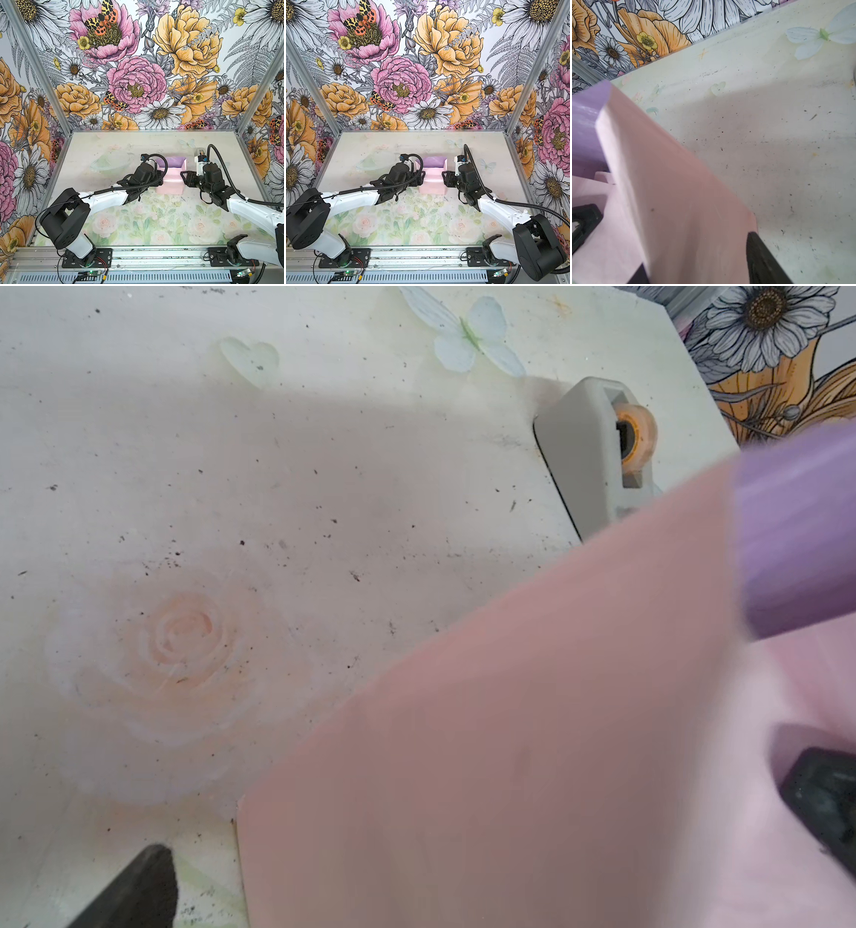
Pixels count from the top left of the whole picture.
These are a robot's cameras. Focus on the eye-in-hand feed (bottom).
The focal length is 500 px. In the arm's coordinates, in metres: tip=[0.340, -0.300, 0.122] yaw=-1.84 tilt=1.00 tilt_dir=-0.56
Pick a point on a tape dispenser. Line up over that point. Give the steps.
Tape dispenser: at (595, 455)
Going straight down, the gripper lands at: (251, 873)
Gap right in the image ≈ 0.201 m
Gap up in the image ≈ 0.229 m
Image right, in the arm's axes = (cos(yaw), sin(yaw)) = (cos(-1.84), sin(-1.84)) = (-0.266, -0.964)
Image up, in the arm's axes = (-sin(yaw), cos(yaw)) = (0.964, -0.266)
Move = gap right × image right + gap up × image up = 0.201 × (-0.266, -0.964) + 0.229 × (0.964, -0.266) = (0.167, -0.255) m
New position = tip + move = (0.340, -0.300) + (0.167, -0.255) = (0.507, -0.555) m
Length of the move = √(0.167² + (-0.255)²) = 0.305 m
Lined up before the move (within 0.02 m)? 0.305 ≥ 0.02, so no
